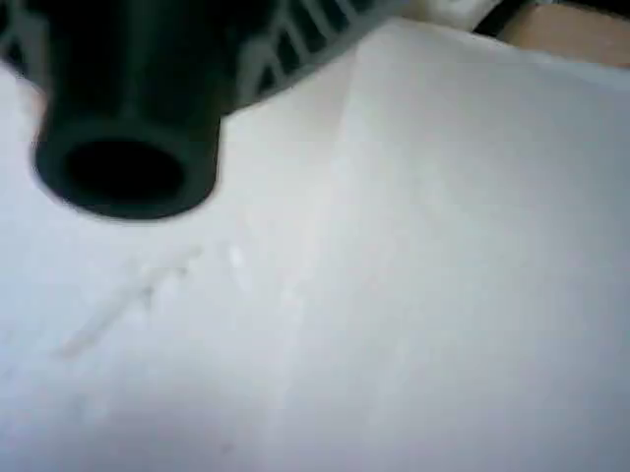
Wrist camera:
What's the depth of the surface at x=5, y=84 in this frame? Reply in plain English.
It's about 16.8 centimetres away.

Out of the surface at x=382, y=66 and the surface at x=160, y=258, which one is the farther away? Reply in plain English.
The farther one is the surface at x=160, y=258.

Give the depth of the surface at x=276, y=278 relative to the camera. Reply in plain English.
Its depth is about 20.8 centimetres.

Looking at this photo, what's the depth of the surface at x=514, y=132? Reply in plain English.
About 16.5 centimetres.

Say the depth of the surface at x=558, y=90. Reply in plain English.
Estimated at 15.6 centimetres.

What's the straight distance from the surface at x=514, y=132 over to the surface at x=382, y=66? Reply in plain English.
The distance is about 5.5 centimetres.

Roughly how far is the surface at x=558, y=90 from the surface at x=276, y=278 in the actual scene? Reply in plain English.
That's roughly 13.7 centimetres.

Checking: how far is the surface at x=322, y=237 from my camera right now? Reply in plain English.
19.5 centimetres from the camera.

